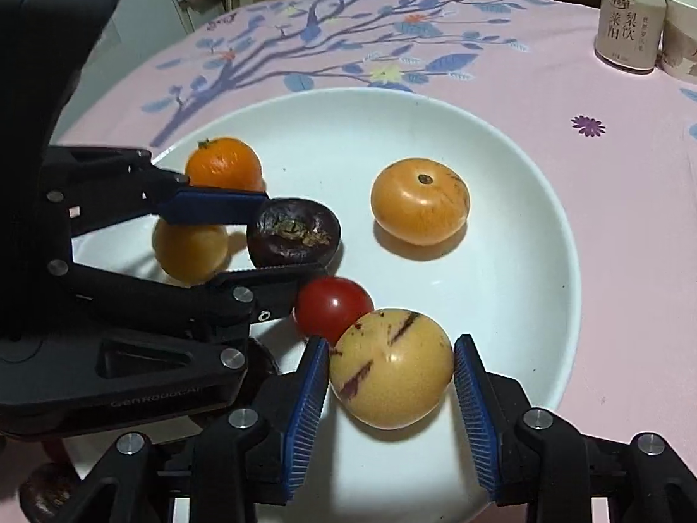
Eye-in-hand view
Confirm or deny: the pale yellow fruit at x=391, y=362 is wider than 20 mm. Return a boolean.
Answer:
True
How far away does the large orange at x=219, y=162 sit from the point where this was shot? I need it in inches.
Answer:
7.5 in.
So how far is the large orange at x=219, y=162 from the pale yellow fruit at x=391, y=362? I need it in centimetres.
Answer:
14.6 cm.
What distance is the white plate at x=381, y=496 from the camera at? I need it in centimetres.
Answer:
11.3 cm.
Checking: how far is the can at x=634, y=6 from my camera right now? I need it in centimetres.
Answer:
24.6 cm.
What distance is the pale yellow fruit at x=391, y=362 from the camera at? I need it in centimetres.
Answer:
11.0 cm.
